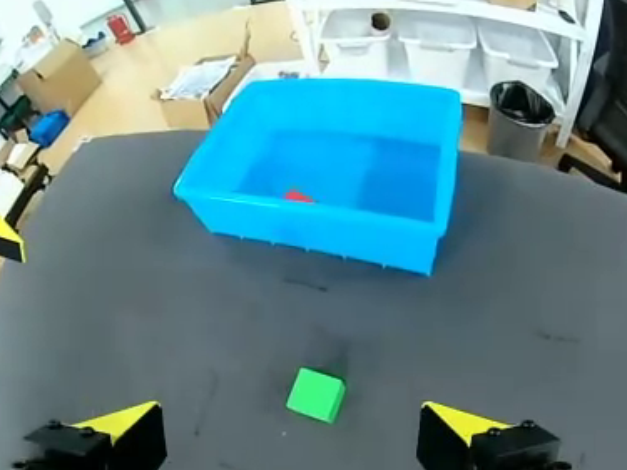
Of the blue plastic box located at <335, 166> and the green cube located at <316, 395>, which object has the smaller physical size? Answer: green cube
Tell me whether the green cube located at <316, 395> needs to go down or up in the image to reach the blue plastic box located at <335, 166>. Answer: up
The blue plastic box located at <335, 166> doesn't move, so does the green cube located at <316, 395> have to travel farther from the camera or closer to the camera to get to it? Answer: farther
